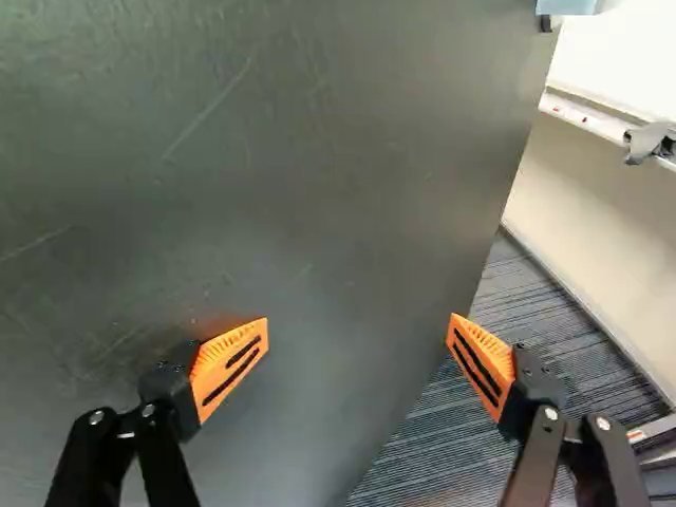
Assess if the spot at (161, 483) is at a larger distance from the camera than the spot at (536, 346).
[1] Yes [2] No
=> 2
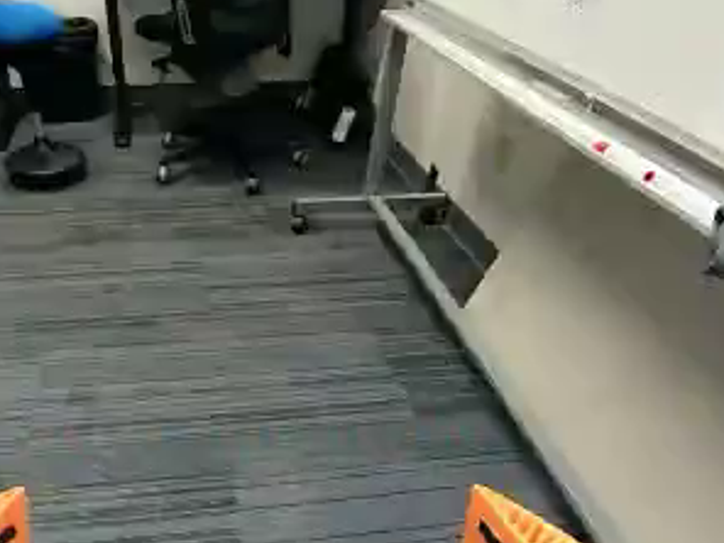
Assess if the spot at (468, 199) is at a larger distance from the camera than the spot at (341, 13).
[1] No [2] Yes
=> 1
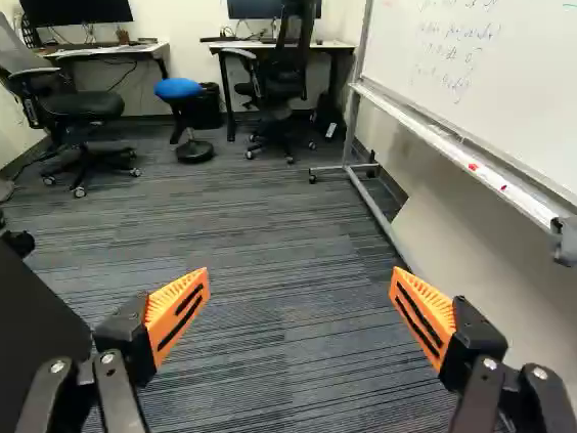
Assess if the spot at (103, 88) is at a larger distance from the camera than the spot at (291, 27).
[1] Yes [2] No
=> 1
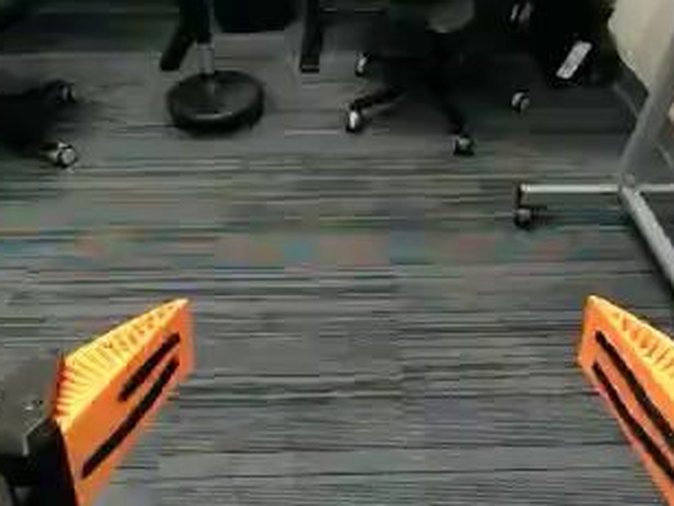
Assess if the spot at (370, 246) is at a larger distance from the camera than the spot at (513, 450).
[1] No [2] Yes
=> 2
